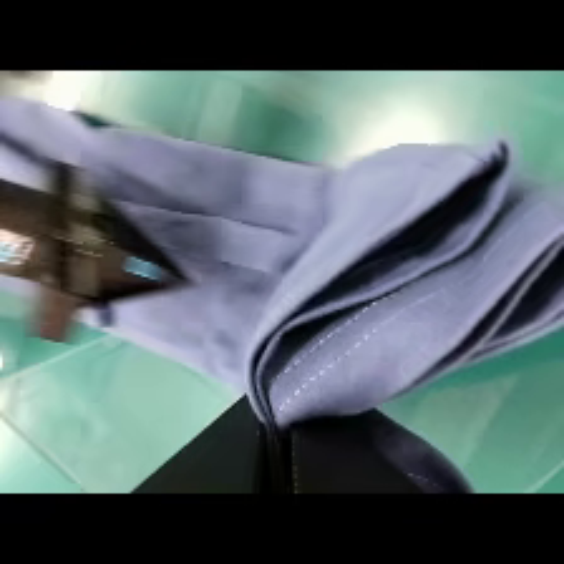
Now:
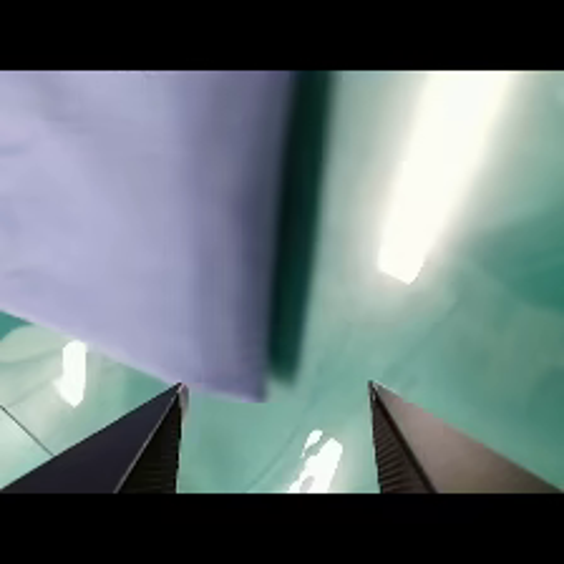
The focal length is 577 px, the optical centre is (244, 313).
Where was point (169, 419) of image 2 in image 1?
on the gripper
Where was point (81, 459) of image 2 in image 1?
on the gripper
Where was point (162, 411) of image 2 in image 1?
on the gripper
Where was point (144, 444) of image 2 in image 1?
on the gripper
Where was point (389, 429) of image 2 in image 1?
on the gripper
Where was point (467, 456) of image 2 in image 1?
on the gripper
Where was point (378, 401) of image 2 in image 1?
on the gripper
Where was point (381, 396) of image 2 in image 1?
on the gripper
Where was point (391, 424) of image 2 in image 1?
on the gripper
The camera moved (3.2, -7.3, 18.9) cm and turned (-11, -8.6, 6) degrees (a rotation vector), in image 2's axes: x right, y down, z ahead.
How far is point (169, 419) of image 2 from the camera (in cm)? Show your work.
Same point in image 1: it moves with the camera, so can't triangulate
Depth by eye ≈ 14.6 cm
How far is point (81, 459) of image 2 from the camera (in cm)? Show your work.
Same point in image 1: it moves with the camera, so can't triangulate
Depth by eye ≈ 11.6 cm
